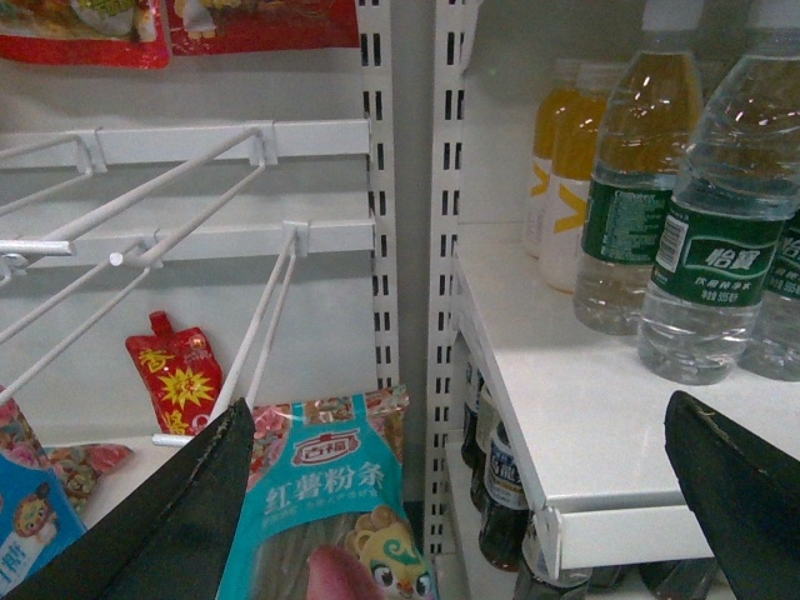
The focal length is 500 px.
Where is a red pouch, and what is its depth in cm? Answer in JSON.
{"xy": [176, 363], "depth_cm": 57.5}
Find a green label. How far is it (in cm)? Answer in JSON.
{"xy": [623, 228], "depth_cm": 34.2}
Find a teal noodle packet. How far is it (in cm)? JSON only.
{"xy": [326, 480], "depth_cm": 51.7}
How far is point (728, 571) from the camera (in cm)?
8.5
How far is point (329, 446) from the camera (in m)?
0.562
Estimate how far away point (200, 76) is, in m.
0.437
